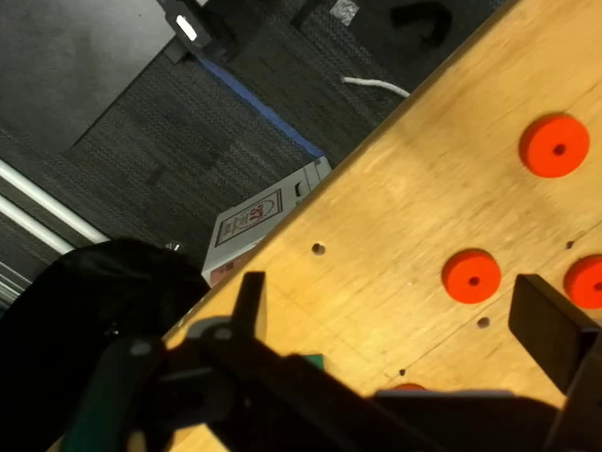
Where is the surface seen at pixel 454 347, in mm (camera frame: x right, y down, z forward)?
(111, 88, 332)

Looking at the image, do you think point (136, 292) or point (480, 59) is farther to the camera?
point (136, 292)

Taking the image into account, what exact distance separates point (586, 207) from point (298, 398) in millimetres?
276

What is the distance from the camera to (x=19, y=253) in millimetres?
1261

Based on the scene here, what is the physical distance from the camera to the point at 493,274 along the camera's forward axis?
0.30 m

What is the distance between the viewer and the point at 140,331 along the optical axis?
3.308 feet

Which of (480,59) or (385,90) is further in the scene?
(385,90)

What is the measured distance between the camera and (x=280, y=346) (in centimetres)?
33.0

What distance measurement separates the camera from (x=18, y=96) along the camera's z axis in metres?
0.40

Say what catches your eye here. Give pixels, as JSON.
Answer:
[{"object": "green block", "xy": [314, 360]}]

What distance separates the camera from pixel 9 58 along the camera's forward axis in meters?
0.38

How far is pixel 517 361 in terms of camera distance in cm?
33.8

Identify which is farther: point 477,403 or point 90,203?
point 90,203

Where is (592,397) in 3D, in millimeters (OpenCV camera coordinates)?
(55, 32, 86)

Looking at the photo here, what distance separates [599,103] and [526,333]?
183 millimetres

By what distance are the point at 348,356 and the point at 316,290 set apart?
0.06 meters

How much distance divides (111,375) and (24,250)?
1.36m

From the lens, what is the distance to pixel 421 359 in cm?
33.6
